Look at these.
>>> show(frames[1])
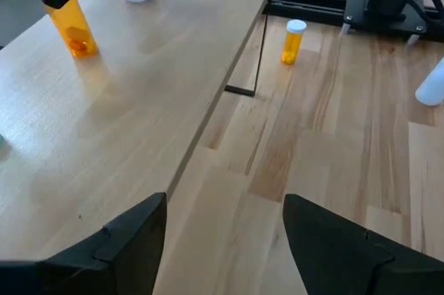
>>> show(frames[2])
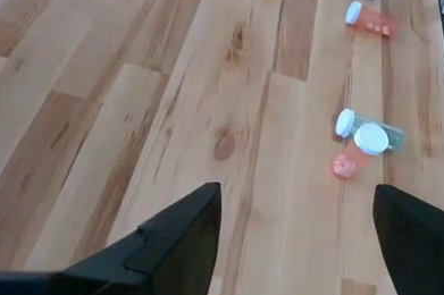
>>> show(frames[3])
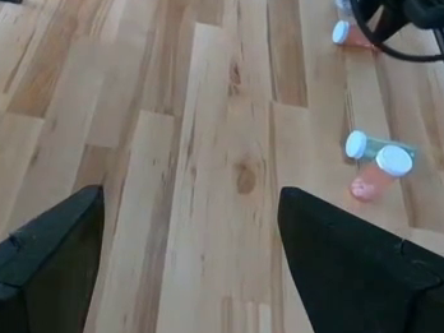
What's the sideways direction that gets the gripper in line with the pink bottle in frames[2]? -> Right.
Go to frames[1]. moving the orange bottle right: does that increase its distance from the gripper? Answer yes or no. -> No.
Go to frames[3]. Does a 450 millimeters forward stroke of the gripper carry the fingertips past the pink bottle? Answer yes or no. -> Yes.
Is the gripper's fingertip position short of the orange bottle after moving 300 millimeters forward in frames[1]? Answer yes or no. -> No.
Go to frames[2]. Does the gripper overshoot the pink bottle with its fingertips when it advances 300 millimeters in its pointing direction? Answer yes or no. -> Yes.
